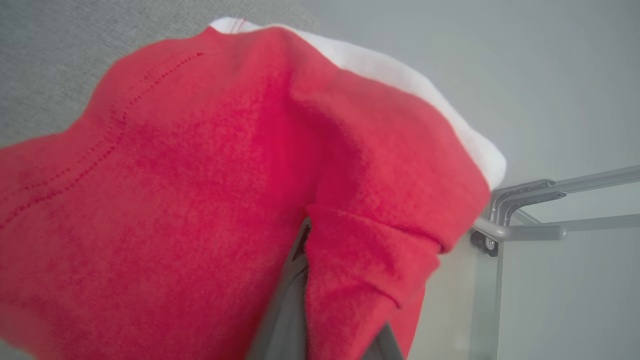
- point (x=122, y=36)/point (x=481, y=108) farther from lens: Point (x=481, y=108)
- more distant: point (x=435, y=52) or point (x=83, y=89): Point (x=435, y=52)
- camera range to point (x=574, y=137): 21.5 inches
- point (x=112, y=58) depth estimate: 5.4 inches
